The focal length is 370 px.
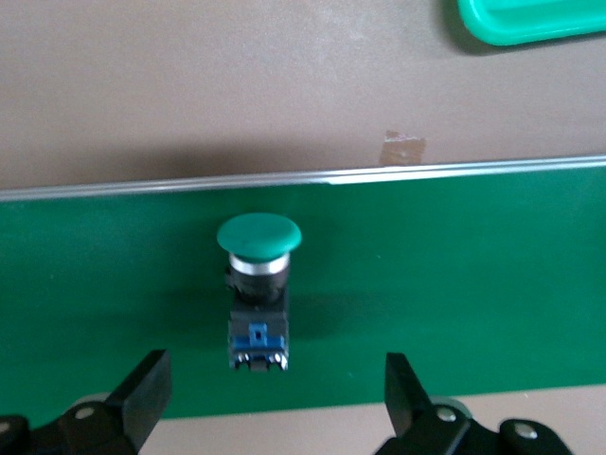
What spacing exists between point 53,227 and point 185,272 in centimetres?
7.1

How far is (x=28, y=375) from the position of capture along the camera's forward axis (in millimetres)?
217

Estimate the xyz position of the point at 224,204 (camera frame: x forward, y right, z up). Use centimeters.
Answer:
(18.9, -4.1, 1.3)

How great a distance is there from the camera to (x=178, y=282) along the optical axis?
20.2 cm

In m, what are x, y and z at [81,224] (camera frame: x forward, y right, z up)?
(0.189, -0.116, 0.003)

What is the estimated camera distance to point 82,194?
0.185 meters

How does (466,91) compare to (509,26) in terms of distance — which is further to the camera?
(466,91)

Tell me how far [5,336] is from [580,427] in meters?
0.478

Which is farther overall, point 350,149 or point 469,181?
point 350,149

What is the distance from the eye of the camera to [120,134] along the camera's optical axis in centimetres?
24.0

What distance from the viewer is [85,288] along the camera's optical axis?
0.201m

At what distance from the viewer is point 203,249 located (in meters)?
0.196

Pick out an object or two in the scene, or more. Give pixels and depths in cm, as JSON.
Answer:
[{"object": "green-capped button", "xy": [258, 284], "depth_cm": 18.0}, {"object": "dark green conveyor belt", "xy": [454, 284], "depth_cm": 21.0}]

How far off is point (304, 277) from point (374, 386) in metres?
0.089

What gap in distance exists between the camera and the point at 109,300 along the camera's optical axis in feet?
0.669

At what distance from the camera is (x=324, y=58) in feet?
0.756

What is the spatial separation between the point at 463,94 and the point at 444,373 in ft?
0.596

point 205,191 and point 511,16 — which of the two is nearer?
point 205,191
